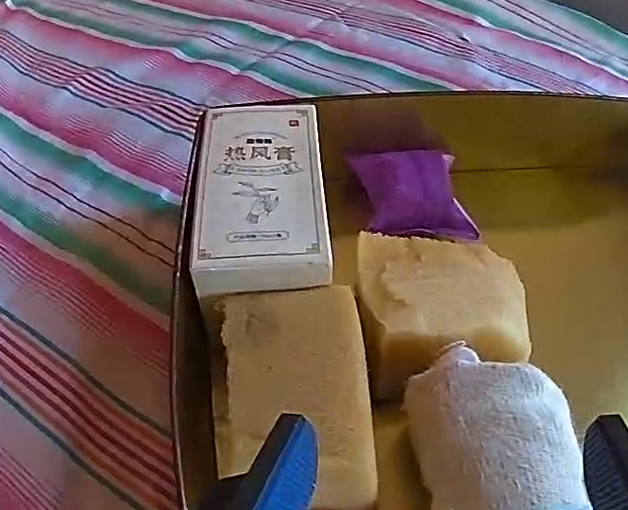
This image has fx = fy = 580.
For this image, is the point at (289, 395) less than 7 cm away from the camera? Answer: nope
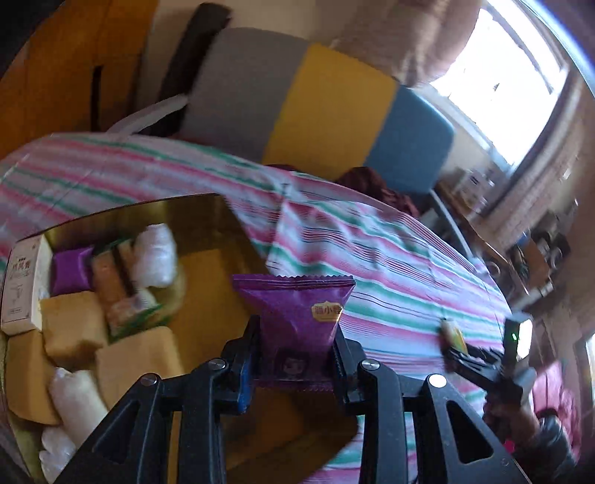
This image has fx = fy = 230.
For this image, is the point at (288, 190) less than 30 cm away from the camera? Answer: nope
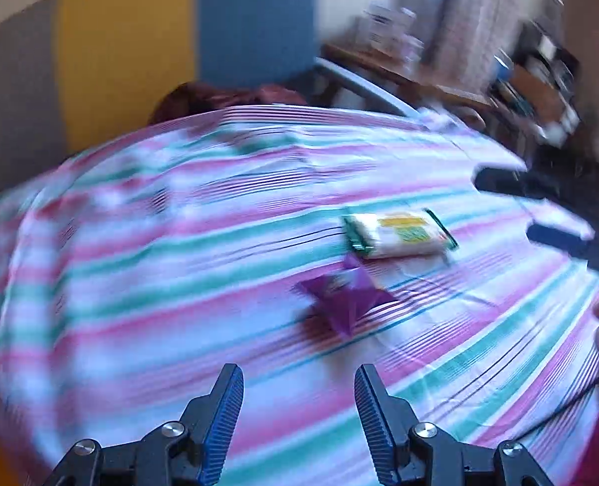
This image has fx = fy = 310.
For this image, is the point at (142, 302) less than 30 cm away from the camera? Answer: yep
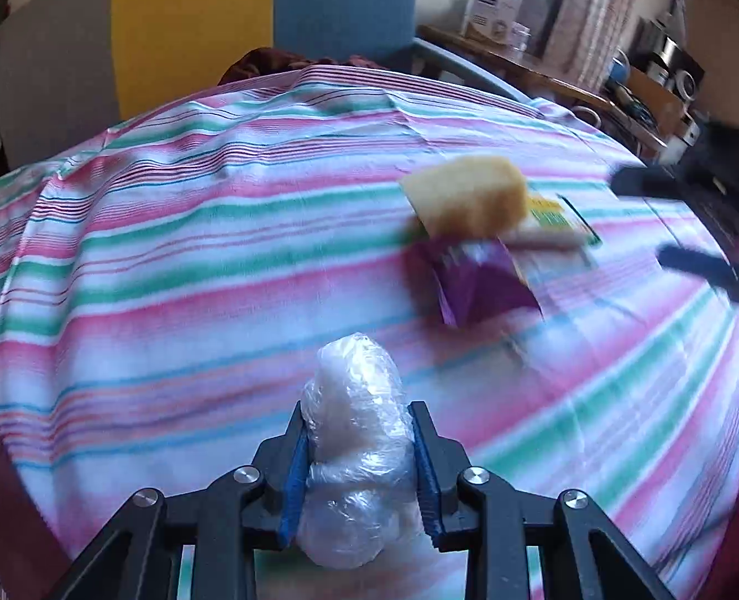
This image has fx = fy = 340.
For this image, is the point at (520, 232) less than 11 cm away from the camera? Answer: nope
